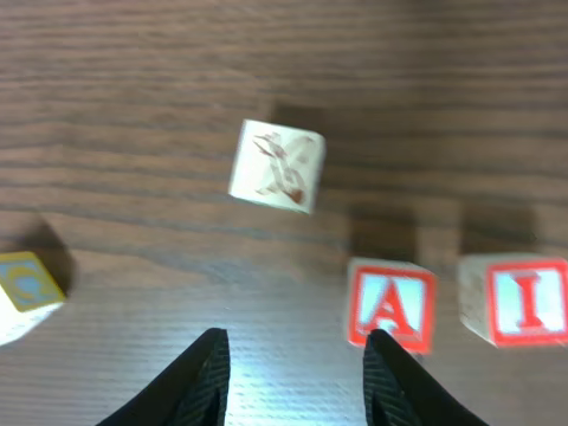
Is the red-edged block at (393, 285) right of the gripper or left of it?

right

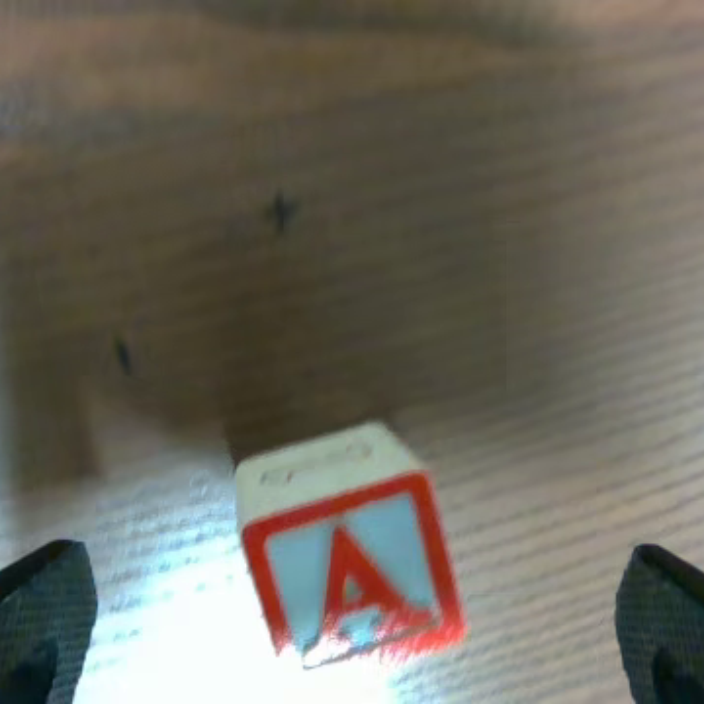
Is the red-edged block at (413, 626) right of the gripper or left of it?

right

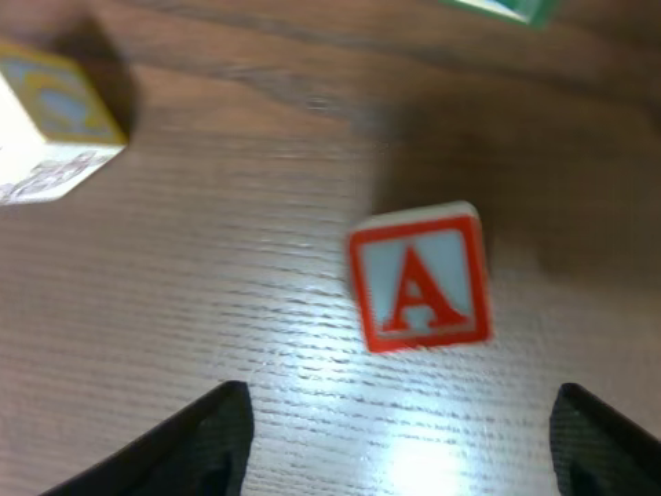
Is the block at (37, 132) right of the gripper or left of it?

left

